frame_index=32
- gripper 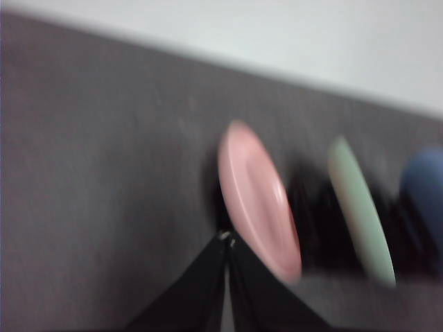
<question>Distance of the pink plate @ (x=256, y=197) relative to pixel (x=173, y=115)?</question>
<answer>approximately 9.0 inches</answer>
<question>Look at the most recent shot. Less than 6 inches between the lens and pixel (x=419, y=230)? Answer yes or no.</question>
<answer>no</answer>
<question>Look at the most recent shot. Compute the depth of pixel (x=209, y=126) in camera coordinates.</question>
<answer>approximately 22.1 inches</answer>
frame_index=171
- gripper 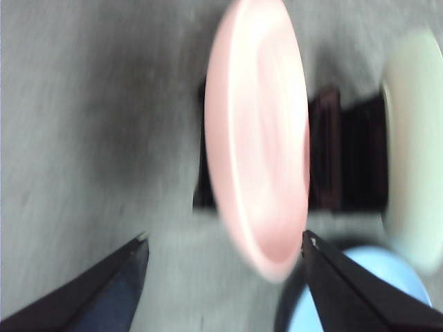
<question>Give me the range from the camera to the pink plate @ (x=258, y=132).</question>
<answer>approximately 10.1 inches</answer>
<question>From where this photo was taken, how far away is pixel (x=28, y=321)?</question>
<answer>approximately 2.8 inches</answer>
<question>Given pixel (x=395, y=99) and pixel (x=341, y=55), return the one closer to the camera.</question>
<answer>pixel (x=395, y=99)</answer>
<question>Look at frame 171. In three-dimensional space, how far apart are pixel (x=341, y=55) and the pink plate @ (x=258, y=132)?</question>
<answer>approximately 8.1 inches</answer>
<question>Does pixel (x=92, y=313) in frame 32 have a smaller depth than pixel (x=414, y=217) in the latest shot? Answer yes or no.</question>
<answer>no</answer>
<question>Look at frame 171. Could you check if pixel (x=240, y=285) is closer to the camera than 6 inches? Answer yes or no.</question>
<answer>no</answer>
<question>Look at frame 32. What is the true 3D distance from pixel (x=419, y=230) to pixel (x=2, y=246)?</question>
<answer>approximately 18.7 inches</answer>
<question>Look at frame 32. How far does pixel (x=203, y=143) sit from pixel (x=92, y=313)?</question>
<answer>approximately 11.6 inches</answer>
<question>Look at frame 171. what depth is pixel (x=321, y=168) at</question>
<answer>approximately 11.9 inches</answer>
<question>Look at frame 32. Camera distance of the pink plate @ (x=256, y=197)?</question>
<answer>approximately 16.3 inches</answer>
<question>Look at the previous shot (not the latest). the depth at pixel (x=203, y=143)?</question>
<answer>approximately 20.8 inches</answer>
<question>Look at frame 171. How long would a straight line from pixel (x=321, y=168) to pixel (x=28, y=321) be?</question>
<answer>approximately 10.7 inches</answer>
